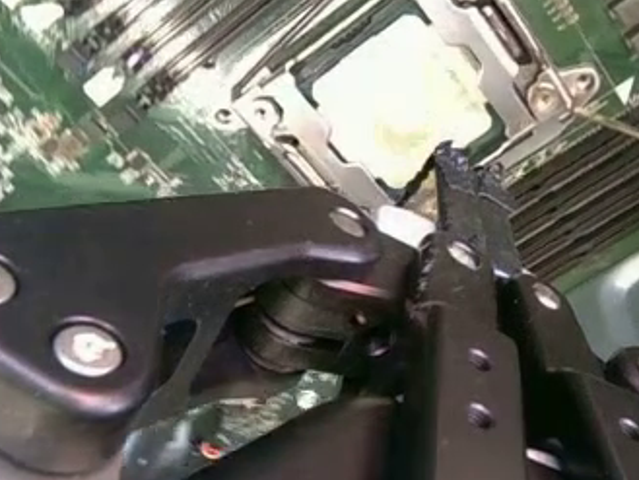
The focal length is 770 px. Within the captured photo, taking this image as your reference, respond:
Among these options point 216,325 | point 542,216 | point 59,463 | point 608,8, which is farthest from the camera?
point 542,216

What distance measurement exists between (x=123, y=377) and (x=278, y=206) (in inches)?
1.66

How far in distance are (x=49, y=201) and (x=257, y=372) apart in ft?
0.572

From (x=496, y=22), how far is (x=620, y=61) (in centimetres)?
4.0

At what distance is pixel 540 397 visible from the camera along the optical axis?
0.102 m

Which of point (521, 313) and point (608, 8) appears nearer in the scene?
point (521, 313)

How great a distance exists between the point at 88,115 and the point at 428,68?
0.343ft

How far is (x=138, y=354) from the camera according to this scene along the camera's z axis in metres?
0.074

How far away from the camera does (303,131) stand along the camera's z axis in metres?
0.232

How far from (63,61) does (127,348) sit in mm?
163

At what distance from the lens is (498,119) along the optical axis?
22.5 centimetres

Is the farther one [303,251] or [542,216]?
[542,216]

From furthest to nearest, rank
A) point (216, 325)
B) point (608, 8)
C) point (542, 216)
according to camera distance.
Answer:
1. point (542, 216)
2. point (608, 8)
3. point (216, 325)

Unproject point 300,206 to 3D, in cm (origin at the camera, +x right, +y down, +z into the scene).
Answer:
(-0.2, -0.5, 11.0)

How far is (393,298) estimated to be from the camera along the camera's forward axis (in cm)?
11.2

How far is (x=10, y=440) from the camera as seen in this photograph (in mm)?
68

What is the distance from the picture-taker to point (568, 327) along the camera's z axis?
11.9 cm

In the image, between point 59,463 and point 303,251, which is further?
point 303,251

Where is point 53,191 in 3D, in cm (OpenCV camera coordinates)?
(-8.5, -1.6, 25.8)

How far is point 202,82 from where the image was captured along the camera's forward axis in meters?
0.234

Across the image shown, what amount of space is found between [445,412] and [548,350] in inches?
1.38

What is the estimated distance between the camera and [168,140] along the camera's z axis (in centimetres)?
24.5

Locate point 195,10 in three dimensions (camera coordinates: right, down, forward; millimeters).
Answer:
(-34, -64, 221)
